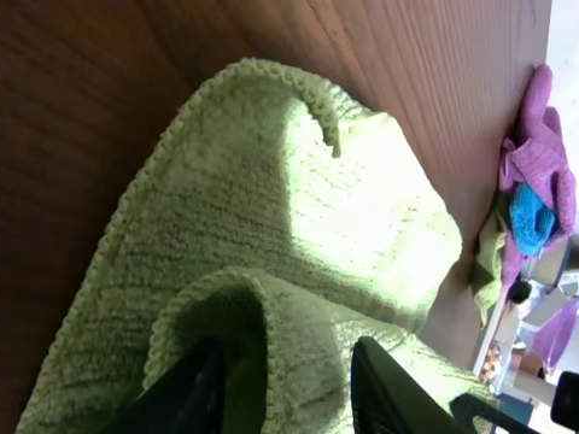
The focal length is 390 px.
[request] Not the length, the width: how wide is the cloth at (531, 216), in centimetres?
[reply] about 6.4 cm
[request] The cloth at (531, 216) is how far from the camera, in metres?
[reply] about 0.452 m
